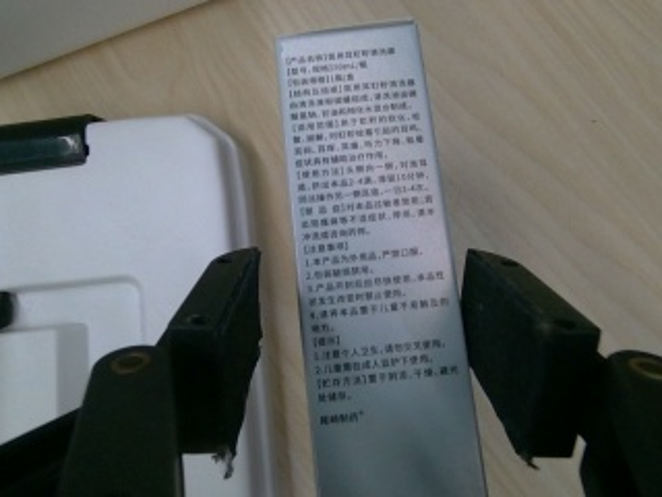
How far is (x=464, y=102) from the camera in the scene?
201 millimetres

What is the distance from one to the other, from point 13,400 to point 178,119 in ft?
0.386

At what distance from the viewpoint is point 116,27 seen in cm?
19.5

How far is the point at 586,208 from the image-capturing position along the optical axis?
19.3 cm

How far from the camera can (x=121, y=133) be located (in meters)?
0.169

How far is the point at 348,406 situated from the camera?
95mm

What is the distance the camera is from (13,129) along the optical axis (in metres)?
0.169

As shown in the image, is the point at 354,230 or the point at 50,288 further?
the point at 50,288

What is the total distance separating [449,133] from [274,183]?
0.080 metres

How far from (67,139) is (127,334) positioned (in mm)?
78

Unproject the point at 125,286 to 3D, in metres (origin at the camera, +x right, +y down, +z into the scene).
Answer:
(-0.075, 0.014, 0.162)

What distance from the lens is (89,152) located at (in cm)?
16.7

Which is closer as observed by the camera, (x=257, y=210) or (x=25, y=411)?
(x=25, y=411)

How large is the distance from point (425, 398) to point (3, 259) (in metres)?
0.158

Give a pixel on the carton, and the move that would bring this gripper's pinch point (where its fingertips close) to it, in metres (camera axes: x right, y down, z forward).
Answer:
[375, 208], offset (0.005, -0.016, -0.010)

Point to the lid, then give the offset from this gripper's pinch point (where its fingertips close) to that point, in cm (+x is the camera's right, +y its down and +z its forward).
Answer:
(65, 226), offset (-10.4, -1.5, 5.1)

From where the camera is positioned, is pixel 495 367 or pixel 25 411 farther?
pixel 25 411

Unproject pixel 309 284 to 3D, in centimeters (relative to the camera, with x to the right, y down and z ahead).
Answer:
(-0.5, 0.8, 10.0)

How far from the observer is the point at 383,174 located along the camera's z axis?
0.104m
